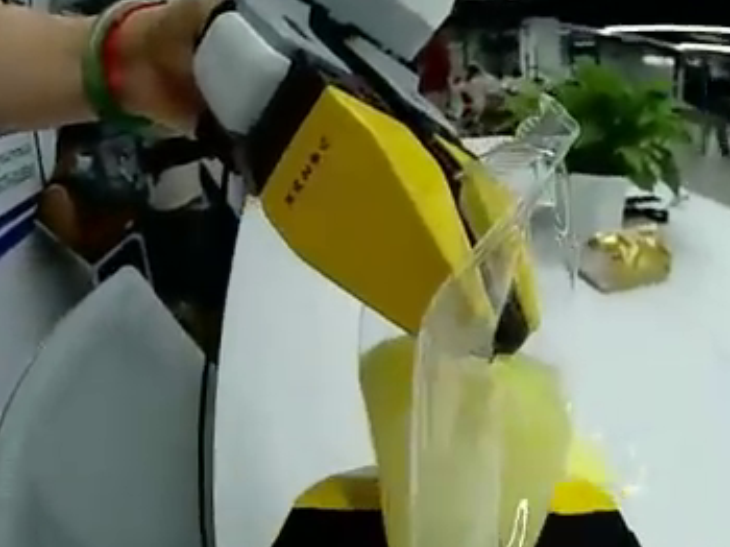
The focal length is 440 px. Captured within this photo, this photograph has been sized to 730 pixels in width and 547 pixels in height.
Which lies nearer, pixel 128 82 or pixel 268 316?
pixel 128 82

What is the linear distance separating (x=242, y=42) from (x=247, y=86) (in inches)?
0.48

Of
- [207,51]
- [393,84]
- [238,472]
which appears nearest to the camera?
[207,51]

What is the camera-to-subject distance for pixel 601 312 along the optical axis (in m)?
0.527

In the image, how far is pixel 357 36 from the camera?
142mm

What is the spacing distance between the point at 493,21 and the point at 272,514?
19.488 ft

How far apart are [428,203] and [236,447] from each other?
15.57 inches

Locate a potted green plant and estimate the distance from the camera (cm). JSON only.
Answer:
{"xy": [622, 136], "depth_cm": 61.9}

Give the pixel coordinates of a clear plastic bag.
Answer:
(466, 502)

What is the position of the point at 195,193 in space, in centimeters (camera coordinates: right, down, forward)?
(-49.2, -22.3, 118.1)

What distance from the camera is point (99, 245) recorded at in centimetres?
165.3

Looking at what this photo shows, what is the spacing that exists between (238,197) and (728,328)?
1.210 m

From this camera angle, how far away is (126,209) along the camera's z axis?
1766mm

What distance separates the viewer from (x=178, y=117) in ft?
0.575

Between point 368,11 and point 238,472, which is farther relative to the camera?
point 238,472

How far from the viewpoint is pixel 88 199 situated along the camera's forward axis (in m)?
1.668

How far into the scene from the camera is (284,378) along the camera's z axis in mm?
486

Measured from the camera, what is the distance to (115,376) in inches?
14.24

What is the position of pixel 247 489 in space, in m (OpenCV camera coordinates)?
(-0.112, 0.186, 0.347)
